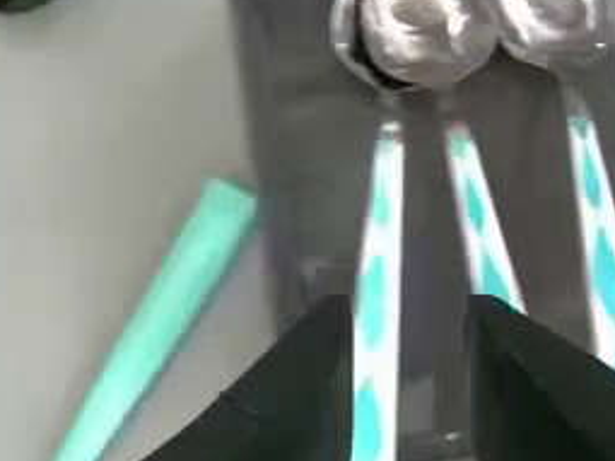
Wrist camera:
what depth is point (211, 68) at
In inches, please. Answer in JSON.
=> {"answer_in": 10.6}
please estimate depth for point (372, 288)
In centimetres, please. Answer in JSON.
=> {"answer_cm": 20.2}
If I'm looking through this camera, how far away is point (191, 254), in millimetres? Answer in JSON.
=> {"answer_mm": 253}
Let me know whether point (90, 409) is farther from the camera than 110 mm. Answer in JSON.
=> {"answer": true}
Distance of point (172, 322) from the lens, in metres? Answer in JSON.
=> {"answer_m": 0.253}
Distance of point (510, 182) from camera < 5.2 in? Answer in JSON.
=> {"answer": false}
